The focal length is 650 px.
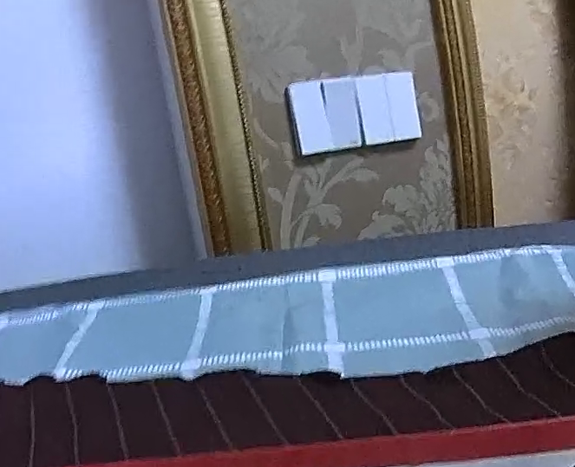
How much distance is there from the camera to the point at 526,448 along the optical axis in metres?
0.226

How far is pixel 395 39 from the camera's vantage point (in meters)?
0.825

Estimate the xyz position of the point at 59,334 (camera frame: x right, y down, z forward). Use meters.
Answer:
(-0.168, 0.072, 0.457)

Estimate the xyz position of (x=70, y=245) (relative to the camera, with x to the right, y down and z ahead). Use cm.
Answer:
(-29.0, 1.1, 84.5)

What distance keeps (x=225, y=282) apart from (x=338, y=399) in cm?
23.4

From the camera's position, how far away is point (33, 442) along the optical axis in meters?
0.312

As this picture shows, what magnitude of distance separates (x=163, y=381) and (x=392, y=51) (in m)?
0.607

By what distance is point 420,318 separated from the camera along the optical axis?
41.6cm

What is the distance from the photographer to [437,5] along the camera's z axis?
0.829 m

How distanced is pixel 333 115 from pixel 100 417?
1.837 ft

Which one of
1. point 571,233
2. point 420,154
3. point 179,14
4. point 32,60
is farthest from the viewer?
point 420,154

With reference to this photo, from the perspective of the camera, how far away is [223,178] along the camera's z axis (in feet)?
2.536

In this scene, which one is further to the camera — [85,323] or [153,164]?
[153,164]

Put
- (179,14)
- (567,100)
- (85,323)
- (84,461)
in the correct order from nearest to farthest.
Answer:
(84,461) < (85,323) < (179,14) < (567,100)

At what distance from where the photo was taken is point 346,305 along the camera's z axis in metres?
0.445

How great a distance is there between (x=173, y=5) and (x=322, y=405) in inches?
21.83

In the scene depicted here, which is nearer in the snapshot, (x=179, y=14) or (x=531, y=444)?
(x=531, y=444)

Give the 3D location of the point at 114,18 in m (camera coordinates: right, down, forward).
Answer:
(-0.213, -0.287, 0.797)

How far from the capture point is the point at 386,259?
0.526 meters

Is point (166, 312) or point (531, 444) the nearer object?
point (531, 444)

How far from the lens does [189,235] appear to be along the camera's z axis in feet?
2.895

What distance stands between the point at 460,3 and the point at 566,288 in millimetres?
531

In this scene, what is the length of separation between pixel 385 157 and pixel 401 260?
35.2 cm
